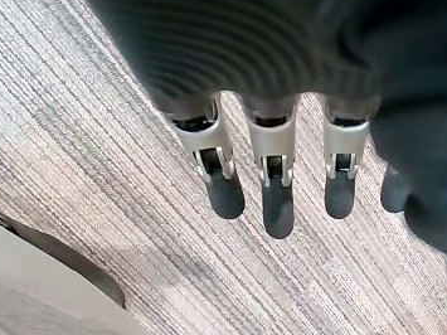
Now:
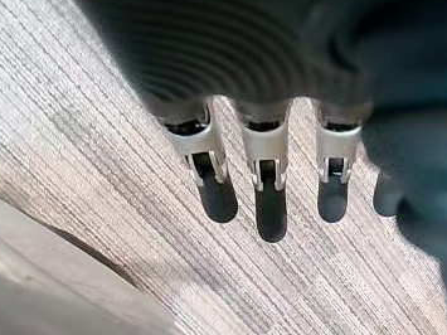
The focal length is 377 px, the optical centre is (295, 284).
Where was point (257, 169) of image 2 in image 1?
moved
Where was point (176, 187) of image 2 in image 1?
[166, 188]
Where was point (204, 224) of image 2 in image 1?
[195, 228]
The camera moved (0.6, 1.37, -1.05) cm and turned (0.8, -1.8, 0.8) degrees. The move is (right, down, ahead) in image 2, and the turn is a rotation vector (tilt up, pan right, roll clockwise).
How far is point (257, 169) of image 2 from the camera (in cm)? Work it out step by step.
Match in image 1: it moved, so can't triangulate
Depth ~ 15.0 cm
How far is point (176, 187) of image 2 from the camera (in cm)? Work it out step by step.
Match in image 1: (166, 188)
Lens distortion: small
With the camera's turn undone = (166, 188) rotated by (-0.8, 1.8, -0.8) degrees = (178, 196)
Disparity in y = 196 - 187 = 9 px, too small to triangulate
Depth ~ 43.9 cm
